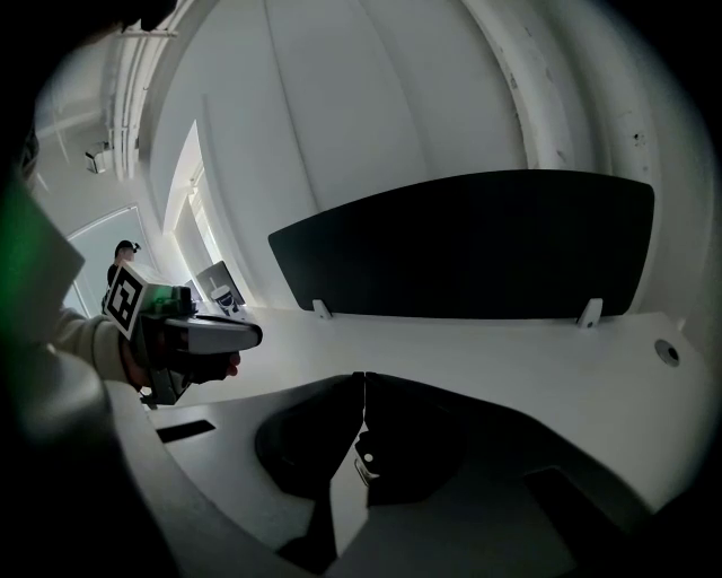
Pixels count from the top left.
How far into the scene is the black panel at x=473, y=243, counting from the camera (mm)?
~227 millimetres
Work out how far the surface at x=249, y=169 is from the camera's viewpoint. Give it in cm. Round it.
~47 centimetres
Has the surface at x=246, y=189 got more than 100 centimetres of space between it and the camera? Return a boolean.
False
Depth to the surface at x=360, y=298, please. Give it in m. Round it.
~0.38 metres
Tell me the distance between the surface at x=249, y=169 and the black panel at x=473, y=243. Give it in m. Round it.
~0.72 metres
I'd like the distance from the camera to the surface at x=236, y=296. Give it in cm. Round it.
~73 centimetres
